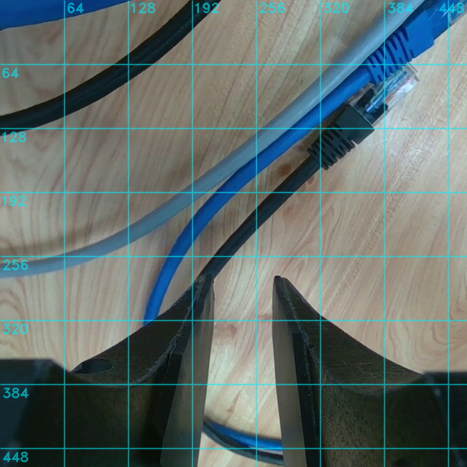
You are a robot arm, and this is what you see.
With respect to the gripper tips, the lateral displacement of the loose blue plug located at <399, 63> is 49 mm to the right.
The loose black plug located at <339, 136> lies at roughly 150 mm from the camera.
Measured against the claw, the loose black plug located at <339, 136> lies right.
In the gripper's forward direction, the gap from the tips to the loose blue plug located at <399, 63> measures 46 mm.
